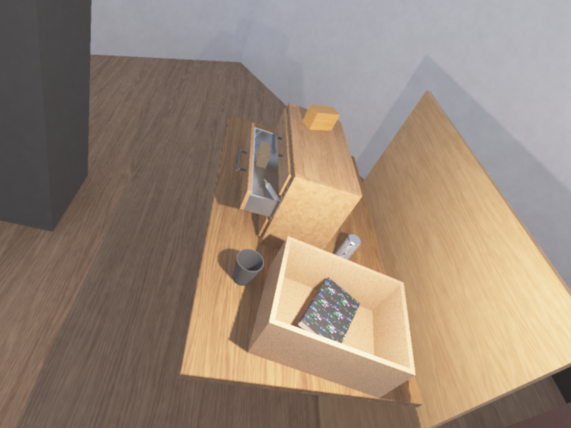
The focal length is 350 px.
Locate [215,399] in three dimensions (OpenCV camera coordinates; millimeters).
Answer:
(-340, 902, 1724)

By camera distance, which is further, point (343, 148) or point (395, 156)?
point (395, 156)

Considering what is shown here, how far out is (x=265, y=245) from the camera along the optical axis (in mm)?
1237

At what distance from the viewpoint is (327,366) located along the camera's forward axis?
36.54 inches

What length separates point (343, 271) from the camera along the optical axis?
1.110 meters

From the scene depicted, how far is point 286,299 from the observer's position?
43.76 inches

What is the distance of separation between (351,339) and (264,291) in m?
0.311

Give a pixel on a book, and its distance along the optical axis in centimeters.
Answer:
[330, 312], 102.6 centimeters

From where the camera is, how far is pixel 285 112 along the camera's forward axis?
132.6cm

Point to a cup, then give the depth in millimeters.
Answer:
(248,262), 1104 millimeters

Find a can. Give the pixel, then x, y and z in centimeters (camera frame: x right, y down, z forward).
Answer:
[348,246], at (22.1, 11.4, 122.9)

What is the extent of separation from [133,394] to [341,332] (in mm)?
1148

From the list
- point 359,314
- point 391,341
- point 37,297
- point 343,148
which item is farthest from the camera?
point 37,297

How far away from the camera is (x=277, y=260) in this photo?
3.531 ft

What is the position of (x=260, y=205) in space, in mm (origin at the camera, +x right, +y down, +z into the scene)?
(-78, -26, 1140)

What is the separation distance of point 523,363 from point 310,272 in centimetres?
62.7

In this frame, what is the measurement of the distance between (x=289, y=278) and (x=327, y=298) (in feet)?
0.540

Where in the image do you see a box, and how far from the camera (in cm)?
(263, 155), 130.9 cm

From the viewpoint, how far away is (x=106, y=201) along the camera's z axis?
7.534ft

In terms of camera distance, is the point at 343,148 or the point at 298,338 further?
the point at 343,148

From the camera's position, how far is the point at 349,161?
122.1 centimetres
